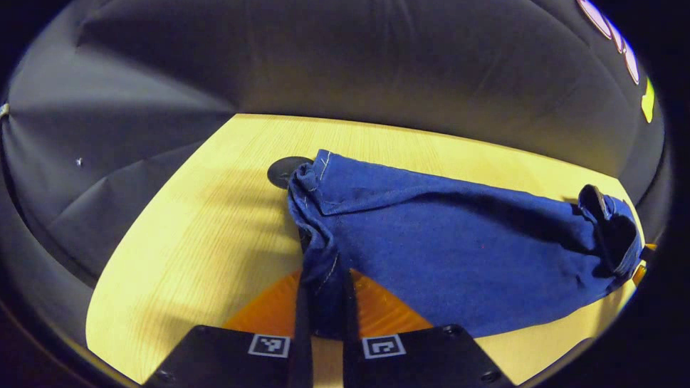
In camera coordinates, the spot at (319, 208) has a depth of 19.7 cm.
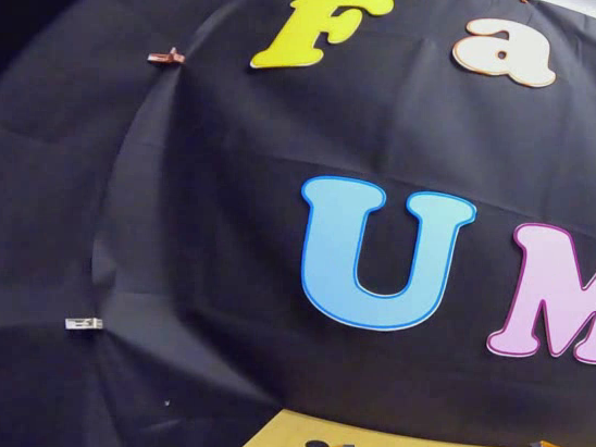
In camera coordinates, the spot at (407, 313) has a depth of 59.1 cm.
